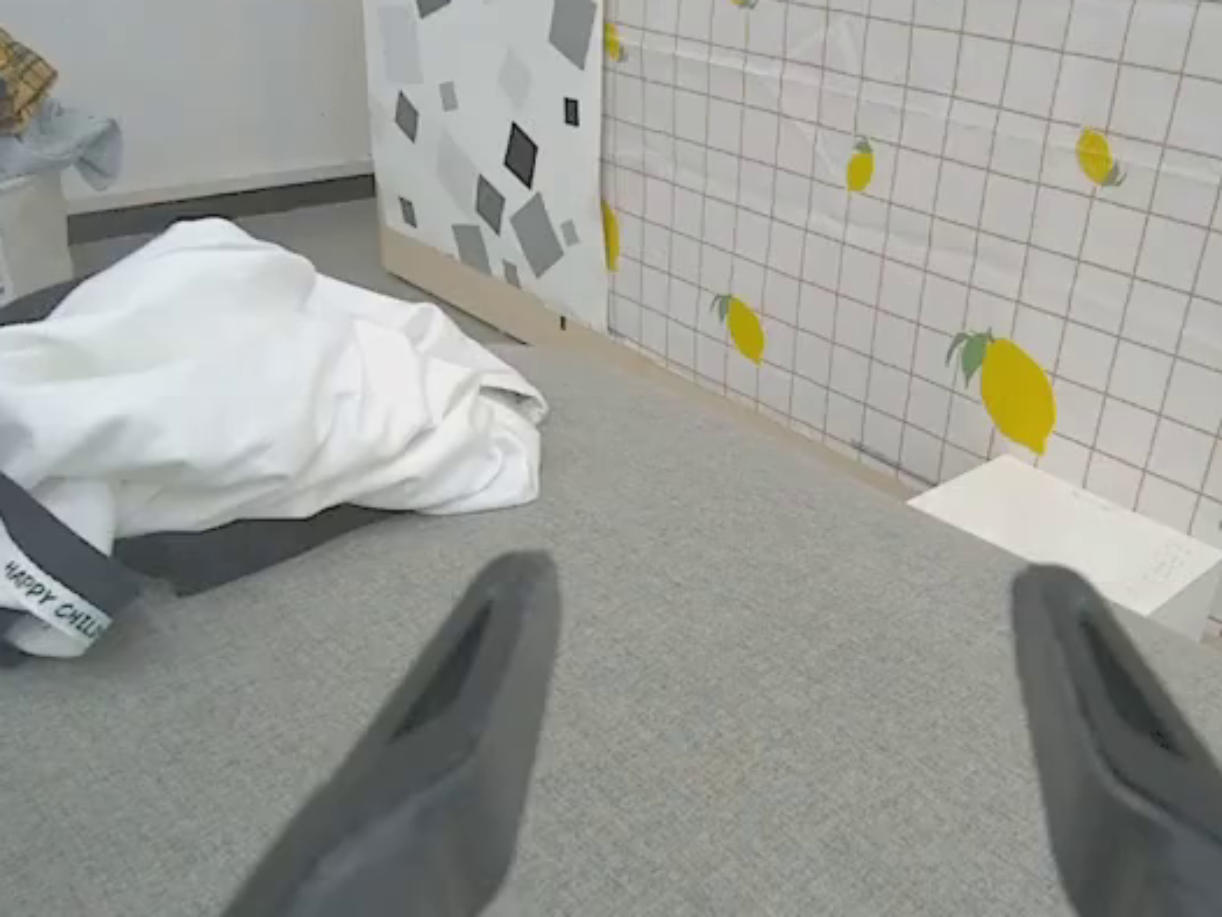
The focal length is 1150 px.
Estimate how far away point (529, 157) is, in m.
1.42
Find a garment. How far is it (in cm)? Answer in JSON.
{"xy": [208, 403], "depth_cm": 37.4}
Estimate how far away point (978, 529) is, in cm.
94.0
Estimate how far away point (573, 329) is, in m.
1.48
